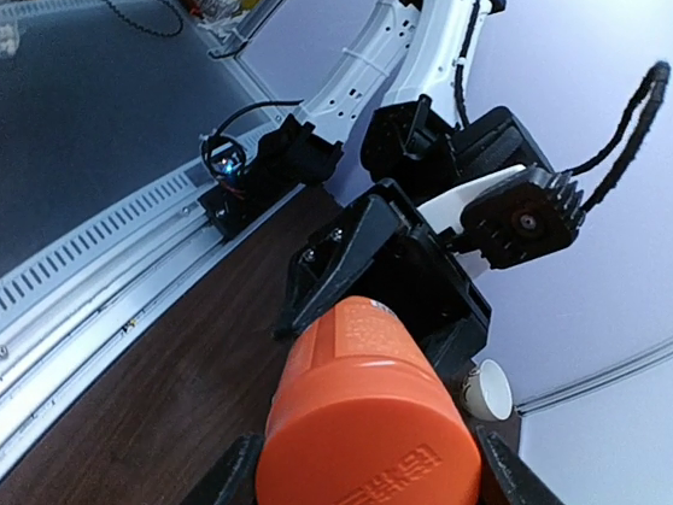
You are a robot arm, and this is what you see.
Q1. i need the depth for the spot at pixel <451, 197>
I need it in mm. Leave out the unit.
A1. 206

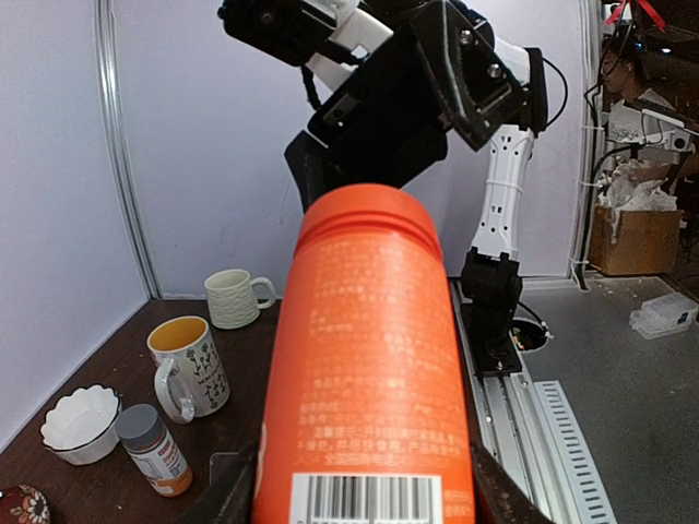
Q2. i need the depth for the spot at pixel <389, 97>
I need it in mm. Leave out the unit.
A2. 173

